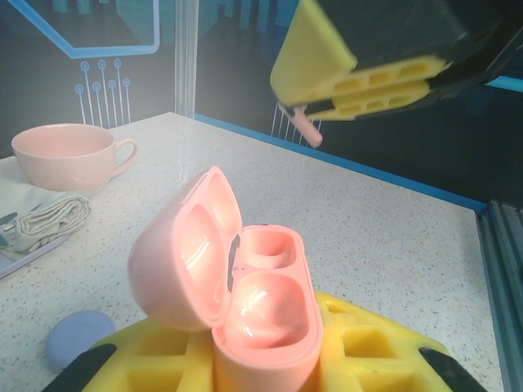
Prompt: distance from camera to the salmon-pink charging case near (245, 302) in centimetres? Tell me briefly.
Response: Close to 6.9 centimetres.

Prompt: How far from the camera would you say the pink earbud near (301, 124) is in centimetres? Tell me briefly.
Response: The pink earbud near (301, 124) sits about 14.1 centimetres away.

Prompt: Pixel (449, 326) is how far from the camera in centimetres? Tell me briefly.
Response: 32.9 centimetres from the camera.

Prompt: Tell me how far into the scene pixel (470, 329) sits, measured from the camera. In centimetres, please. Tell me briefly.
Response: 33.1 centimetres.

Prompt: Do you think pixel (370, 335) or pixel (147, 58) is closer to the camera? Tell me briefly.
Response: Pixel (370, 335) is nearer the lens.

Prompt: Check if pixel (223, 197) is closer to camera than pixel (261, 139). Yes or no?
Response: Yes

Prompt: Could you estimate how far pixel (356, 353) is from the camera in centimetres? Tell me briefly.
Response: The depth is 6.8 centimetres.

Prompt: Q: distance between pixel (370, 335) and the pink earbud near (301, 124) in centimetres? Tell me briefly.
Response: Somewhere around 9.6 centimetres.

